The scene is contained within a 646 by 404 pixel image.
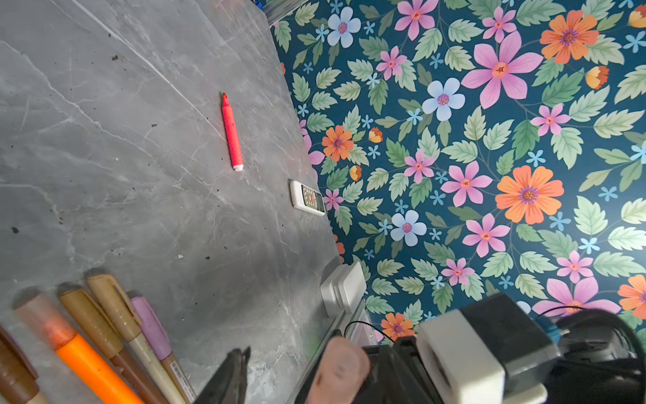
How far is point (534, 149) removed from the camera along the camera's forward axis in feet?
1.957

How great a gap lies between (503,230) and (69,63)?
0.784 m

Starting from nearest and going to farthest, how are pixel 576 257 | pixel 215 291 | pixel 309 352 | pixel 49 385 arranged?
pixel 49 385 → pixel 215 291 → pixel 309 352 → pixel 576 257

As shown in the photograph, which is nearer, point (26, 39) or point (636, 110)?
point (26, 39)

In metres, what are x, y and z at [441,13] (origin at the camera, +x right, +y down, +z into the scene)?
(0.266, -0.394, 0.623)

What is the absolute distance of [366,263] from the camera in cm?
77.7

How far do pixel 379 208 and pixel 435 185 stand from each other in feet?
0.489

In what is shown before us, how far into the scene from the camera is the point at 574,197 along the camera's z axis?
0.584 meters

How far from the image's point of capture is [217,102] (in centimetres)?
42.6

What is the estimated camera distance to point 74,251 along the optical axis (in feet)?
0.683

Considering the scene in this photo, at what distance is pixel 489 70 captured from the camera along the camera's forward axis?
0.606m

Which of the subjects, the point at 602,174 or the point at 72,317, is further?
the point at 602,174

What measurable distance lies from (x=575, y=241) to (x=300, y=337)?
612 mm

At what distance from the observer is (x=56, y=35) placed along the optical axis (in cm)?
24.1

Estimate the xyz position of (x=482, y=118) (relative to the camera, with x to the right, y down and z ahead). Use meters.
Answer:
(0.360, -0.175, 0.624)

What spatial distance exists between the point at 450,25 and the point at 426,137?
0.754ft

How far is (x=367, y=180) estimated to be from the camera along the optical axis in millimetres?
741
